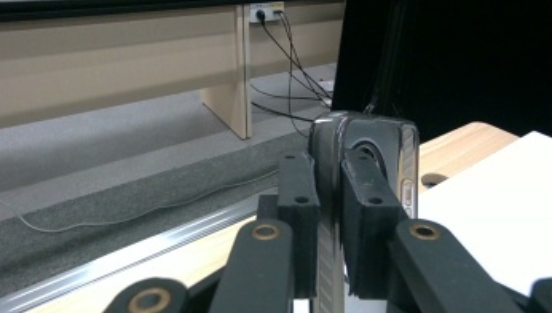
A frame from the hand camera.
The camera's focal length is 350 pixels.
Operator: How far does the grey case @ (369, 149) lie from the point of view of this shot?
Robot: 0.115 meters
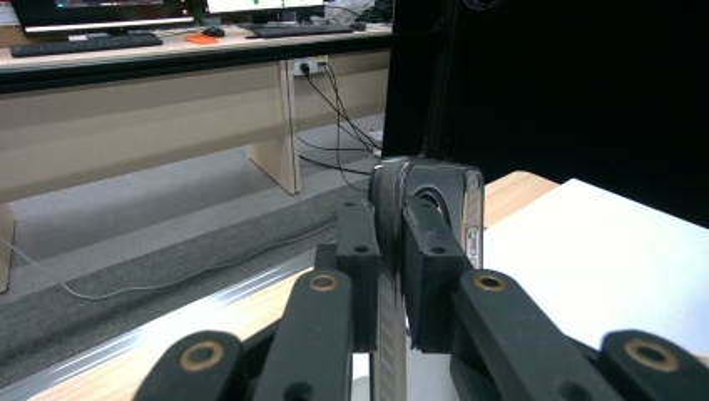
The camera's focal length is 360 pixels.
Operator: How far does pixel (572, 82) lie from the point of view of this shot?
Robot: 1.063 meters
